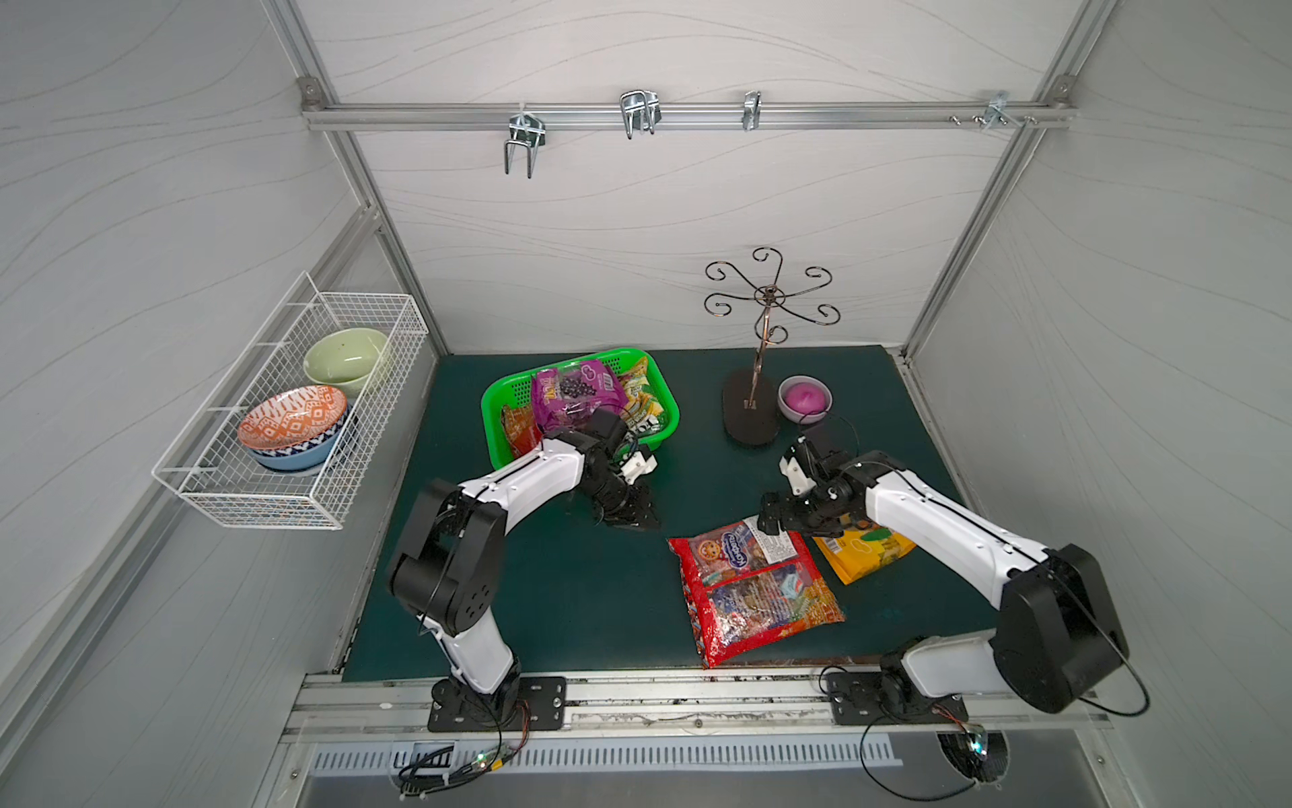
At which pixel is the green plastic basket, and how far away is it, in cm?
(520, 392), 107.9 cm
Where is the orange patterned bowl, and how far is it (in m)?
(294, 415), 0.651 m
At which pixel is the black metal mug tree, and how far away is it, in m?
(752, 405), 1.109 m
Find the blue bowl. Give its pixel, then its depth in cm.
(313, 454), 57.9 cm
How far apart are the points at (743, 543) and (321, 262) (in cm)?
86.4
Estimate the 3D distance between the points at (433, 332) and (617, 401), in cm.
51.1
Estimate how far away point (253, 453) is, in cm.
57.9
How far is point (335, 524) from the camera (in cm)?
59.7
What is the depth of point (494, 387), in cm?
104.5
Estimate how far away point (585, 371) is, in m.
1.058
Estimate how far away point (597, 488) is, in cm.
75.3
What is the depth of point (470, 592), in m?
0.466
